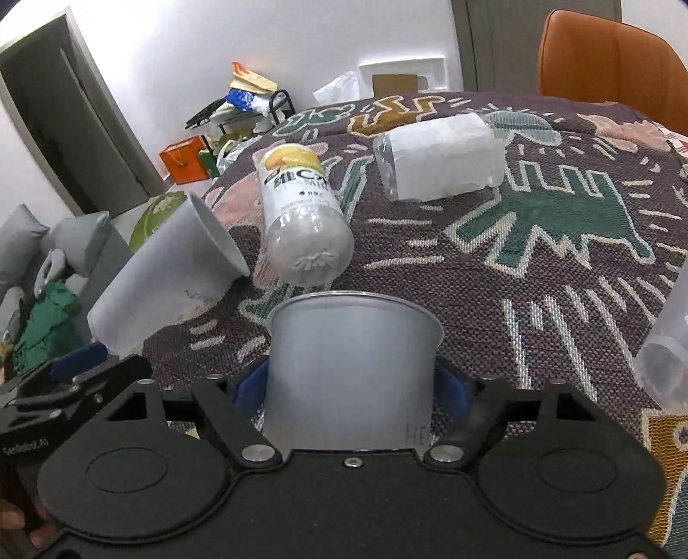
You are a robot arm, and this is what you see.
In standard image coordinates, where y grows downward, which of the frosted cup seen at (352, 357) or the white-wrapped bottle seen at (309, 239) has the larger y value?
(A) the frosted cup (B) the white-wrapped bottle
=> A
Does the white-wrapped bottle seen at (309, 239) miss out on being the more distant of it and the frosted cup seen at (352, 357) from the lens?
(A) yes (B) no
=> B
